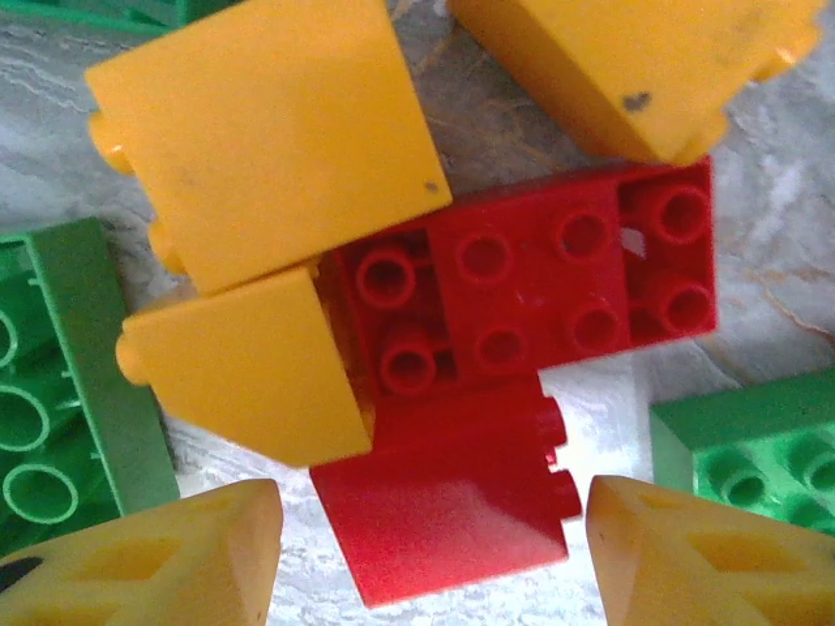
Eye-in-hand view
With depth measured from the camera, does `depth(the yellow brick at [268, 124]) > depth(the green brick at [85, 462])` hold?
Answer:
no
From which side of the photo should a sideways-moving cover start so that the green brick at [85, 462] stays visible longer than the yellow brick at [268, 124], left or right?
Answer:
right
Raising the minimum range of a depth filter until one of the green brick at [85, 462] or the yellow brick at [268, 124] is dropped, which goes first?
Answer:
the yellow brick
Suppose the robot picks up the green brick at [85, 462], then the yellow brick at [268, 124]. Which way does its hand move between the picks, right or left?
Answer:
right
